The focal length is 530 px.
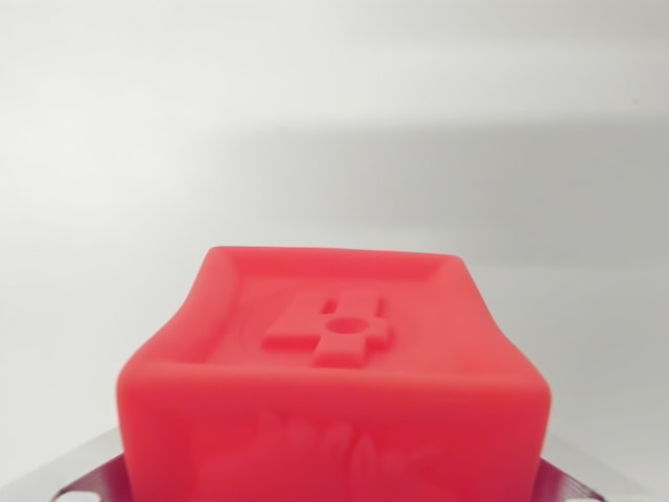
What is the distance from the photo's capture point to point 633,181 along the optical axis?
0.228m

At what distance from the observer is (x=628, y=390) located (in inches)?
10.07

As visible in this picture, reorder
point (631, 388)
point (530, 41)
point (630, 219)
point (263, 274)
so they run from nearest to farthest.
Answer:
point (263, 274) < point (530, 41) < point (630, 219) < point (631, 388)

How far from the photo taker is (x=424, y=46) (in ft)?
0.698

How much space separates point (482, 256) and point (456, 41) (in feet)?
0.300

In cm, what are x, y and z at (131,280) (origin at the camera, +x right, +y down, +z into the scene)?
(-9.6, 1.3, 24.1)

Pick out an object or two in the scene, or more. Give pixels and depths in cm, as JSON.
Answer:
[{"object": "red cube", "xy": [335, 356], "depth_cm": 7.7}]

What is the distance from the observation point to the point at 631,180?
228mm

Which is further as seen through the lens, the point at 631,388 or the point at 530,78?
the point at 631,388

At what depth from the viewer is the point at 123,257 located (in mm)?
238

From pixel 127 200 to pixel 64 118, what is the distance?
0.133ft

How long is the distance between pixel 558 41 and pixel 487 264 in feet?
0.312

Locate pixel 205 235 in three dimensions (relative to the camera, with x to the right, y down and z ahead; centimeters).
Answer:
(-6.1, -0.8, 23.5)

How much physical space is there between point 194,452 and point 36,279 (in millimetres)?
206

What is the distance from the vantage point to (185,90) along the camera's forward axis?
218mm

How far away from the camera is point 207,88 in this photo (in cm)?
21.8

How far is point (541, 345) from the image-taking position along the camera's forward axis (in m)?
0.249

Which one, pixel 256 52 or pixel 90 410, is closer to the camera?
pixel 256 52
